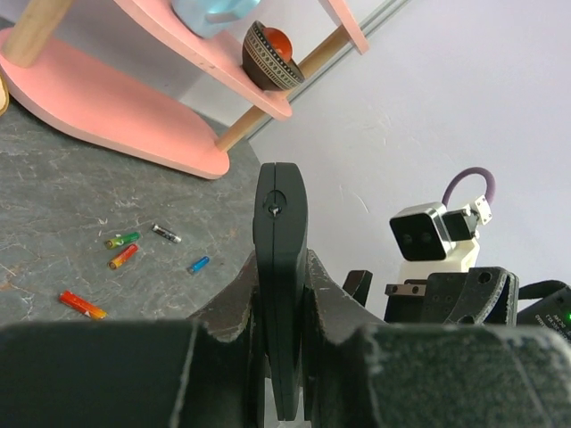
The estimated distance from the batteries at (123, 256) to the remote control at (280, 232) is 35.9 centimetres.
Comparing the batteries at (123, 256) with the remote control at (280, 232), the object at greater depth is the batteries.
Looking through the camera, point (205, 311) is about 8.6 centimetres away.
